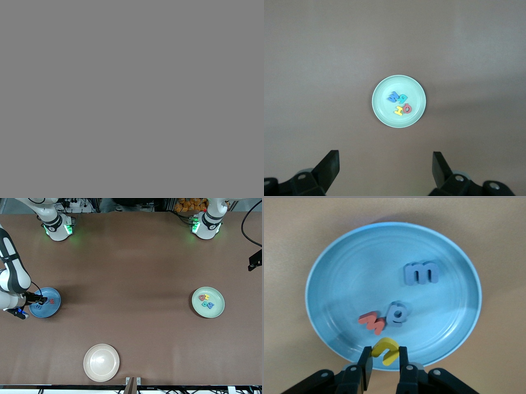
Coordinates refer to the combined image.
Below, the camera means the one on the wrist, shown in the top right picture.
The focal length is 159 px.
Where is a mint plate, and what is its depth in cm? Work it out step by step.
Position in the image: (383, 116)
Opposite edges: (371, 101), (426, 101)
Span in pixels = 426 - 371 = 55 px
Physical span ≈ 20.1 cm
Distance from the camera = focal length · physical span / span in pixels = 159 · 20.1 / 55 = 58.1 cm
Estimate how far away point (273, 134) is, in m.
0.629
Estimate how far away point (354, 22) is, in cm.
57.2
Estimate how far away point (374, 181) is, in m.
0.665
